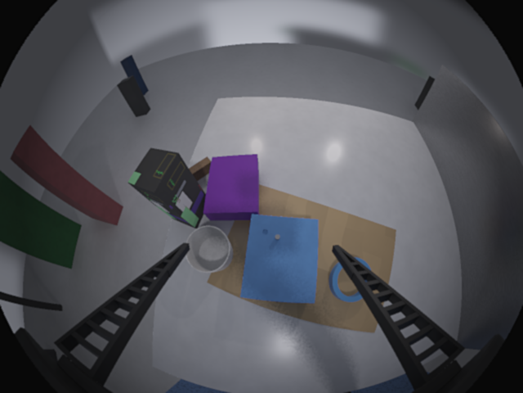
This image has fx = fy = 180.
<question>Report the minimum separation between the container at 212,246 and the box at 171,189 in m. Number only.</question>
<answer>0.030</answer>
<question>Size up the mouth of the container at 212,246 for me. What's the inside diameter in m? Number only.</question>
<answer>0.091</answer>
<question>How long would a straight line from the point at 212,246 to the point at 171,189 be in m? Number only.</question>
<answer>0.167</answer>
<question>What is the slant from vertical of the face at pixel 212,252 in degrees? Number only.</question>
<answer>90</answer>
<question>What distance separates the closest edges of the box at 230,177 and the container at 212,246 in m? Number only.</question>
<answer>0.033</answer>
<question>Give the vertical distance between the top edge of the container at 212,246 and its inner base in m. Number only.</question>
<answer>0.057</answer>
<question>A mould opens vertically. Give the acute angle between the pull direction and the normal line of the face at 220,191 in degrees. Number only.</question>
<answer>0</answer>
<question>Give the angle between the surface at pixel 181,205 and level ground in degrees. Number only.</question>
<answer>90</answer>
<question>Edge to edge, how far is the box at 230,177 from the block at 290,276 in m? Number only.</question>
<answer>0.006</answer>
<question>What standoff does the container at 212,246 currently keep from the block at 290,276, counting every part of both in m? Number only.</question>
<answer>0.031</answer>
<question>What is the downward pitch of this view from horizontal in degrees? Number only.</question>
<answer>63</answer>
